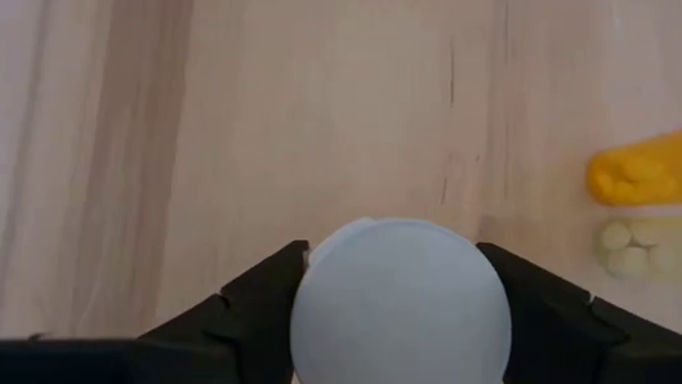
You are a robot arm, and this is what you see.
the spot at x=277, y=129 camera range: 0.149 m
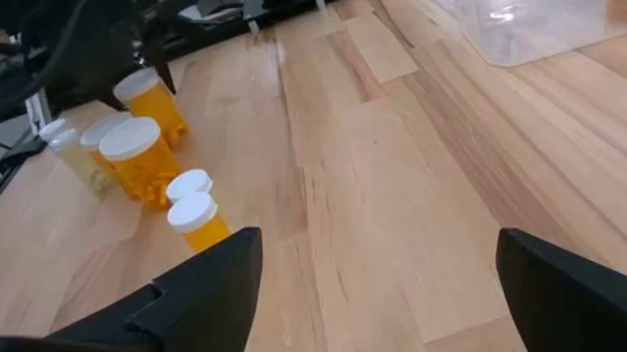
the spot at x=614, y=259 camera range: 0.204 m
